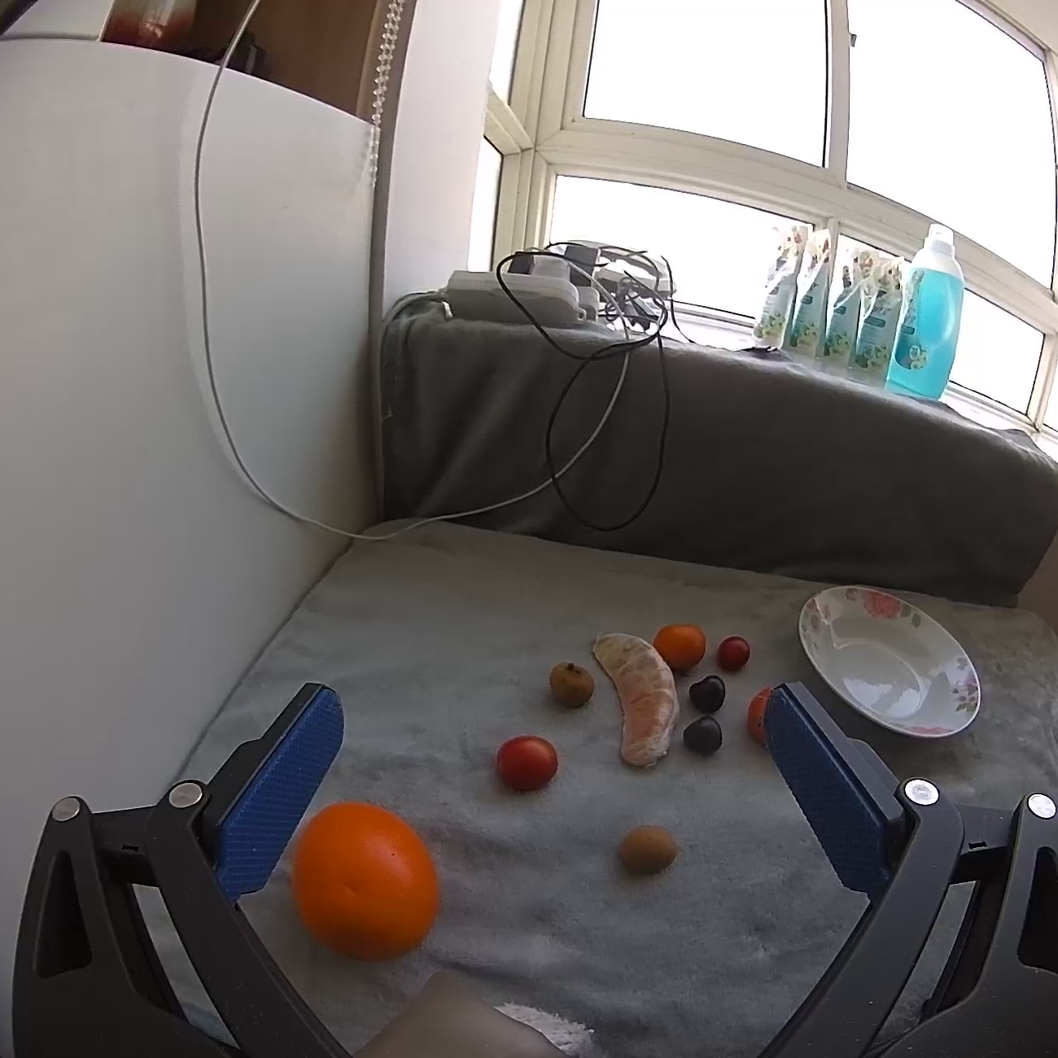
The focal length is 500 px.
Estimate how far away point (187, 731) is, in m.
0.23
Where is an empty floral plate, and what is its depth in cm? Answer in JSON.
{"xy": [890, 674], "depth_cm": 34.7}
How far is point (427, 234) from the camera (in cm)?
46.8
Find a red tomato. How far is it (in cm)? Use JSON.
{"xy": [526, 762], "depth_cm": 25.0}
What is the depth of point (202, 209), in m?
0.17
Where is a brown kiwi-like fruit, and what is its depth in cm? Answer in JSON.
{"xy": [648, 849], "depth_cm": 21.1}
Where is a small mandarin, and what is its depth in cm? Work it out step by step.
Location: (680, 645)
Endpoints: (667, 625), (698, 665)
Span in pixels = sqrt((698 - 667)^2 + (665 - 625)^2) = 51 px
Physical span ≈ 3.6 cm
Distance from the camera = focal length * physical span / span in pixels = 500 * 3.6 / 51 = 35.3 cm
